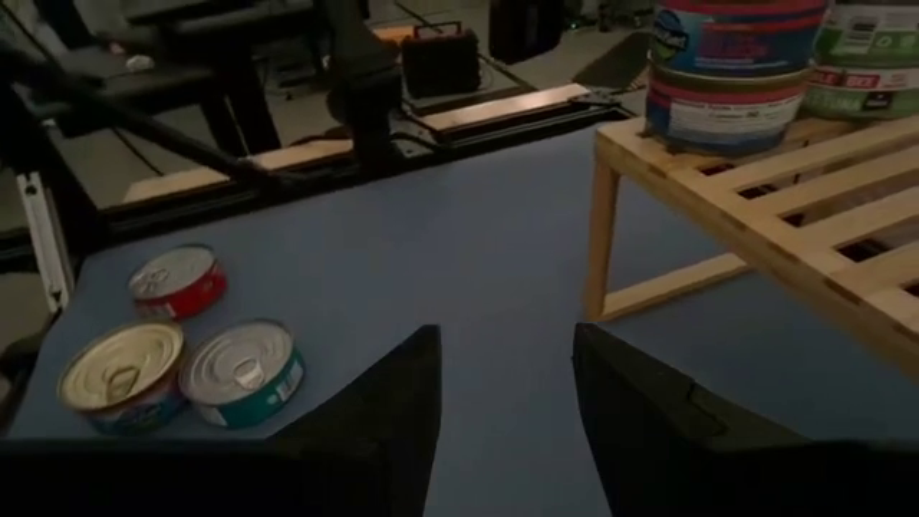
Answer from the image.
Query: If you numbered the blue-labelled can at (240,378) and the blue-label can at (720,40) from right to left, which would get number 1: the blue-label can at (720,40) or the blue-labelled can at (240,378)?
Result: the blue-label can
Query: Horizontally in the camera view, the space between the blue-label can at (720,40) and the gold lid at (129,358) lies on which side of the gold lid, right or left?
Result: right
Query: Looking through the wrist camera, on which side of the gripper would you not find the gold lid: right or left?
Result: right
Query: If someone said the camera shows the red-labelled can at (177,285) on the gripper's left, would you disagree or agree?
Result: agree
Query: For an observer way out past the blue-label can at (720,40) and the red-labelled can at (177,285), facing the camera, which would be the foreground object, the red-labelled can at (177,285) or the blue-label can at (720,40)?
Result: the red-labelled can
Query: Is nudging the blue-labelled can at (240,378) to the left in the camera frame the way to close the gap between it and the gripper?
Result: no
